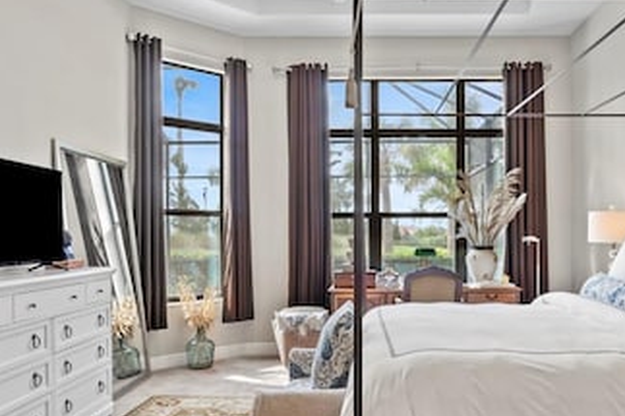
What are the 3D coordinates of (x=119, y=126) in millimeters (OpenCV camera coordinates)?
(-1517, -638, 5019)

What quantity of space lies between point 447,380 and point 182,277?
3.95 m

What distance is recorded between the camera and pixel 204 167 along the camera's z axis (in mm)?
5729

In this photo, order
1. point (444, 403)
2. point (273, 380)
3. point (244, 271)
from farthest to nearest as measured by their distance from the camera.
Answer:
point (244, 271), point (273, 380), point (444, 403)

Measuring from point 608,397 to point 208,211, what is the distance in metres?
4.34

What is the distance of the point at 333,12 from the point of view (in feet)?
17.5

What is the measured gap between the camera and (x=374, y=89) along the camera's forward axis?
232 inches

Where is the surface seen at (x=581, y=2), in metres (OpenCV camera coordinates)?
(2.24, -1.70, 4.90)

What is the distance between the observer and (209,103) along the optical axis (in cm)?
582

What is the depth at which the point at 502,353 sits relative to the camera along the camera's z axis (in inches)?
81.1

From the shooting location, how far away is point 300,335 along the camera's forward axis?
502 centimetres

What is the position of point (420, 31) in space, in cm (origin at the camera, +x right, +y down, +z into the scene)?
(103, -165, 568)

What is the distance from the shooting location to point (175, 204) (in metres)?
5.56

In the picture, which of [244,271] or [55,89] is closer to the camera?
[55,89]

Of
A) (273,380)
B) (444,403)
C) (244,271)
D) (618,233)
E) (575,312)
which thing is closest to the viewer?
(444,403)

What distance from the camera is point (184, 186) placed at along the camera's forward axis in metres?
5.61

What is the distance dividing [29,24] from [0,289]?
1.91 meters

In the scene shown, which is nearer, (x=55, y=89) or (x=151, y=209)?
(x=55, y=89)

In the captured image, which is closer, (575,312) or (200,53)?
(575,312)

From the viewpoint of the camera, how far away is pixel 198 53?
5.67 metres

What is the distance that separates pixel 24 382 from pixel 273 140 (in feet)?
11.5

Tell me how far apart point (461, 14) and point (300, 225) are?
238 cm

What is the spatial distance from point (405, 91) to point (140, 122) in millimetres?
2452
